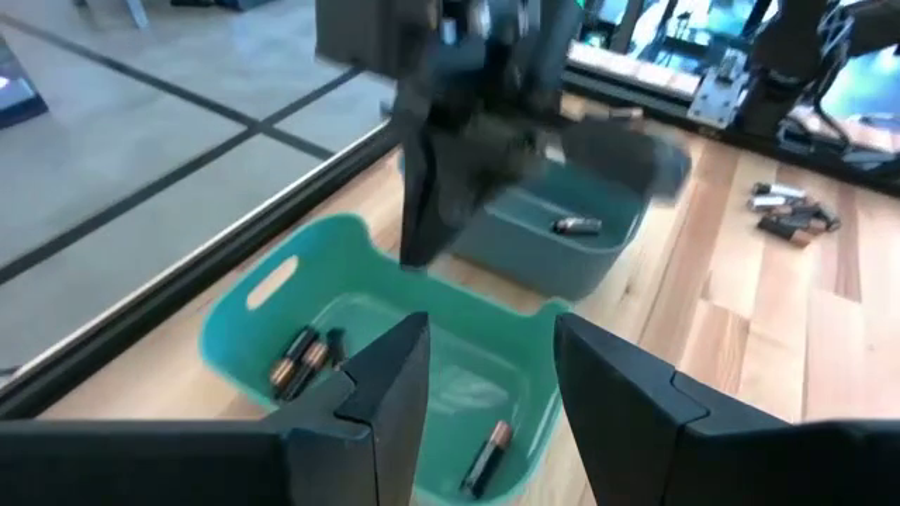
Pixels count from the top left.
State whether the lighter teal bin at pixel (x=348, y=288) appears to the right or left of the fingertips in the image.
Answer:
left
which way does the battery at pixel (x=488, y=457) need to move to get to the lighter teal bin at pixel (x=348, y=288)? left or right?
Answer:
left
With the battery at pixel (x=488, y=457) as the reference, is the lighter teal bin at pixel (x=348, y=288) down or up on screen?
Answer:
up
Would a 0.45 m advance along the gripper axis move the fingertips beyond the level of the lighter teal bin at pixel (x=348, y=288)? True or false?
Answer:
true
